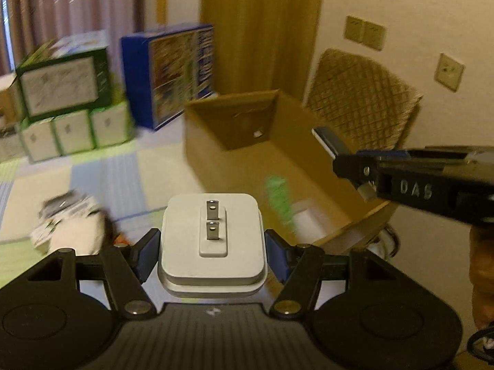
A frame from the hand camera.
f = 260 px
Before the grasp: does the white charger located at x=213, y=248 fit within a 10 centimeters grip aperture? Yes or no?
yes
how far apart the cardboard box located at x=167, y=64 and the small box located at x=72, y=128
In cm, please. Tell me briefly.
~25.8 centimeters
